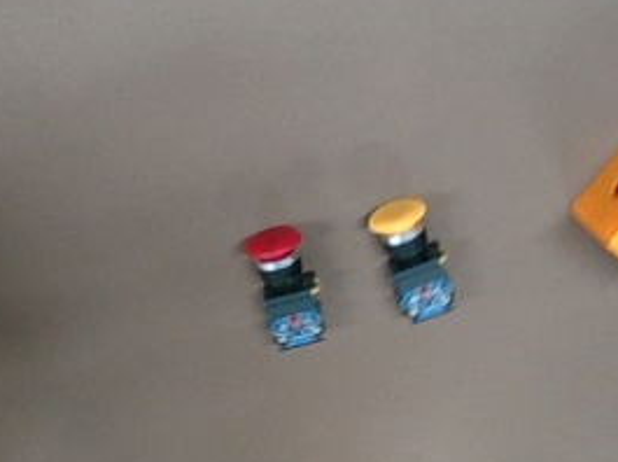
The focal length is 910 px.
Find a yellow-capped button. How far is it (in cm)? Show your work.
Pixel: (399, 220)
Endpoints: (367, 227), (425, 210)
Span in pixels = √((425 − 367)² + (227 − 210)²) = 60 px
Actual span ≈ 3.9 cm
Distance from the camera = focal length × actual span / span in pixels = 910 × 3.9 / 60 = 59.1 cm
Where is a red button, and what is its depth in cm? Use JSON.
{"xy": [269, 246], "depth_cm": 58.4}
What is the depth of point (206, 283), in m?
0.622
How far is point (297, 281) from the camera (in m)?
0.599
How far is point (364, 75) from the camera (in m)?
0.570
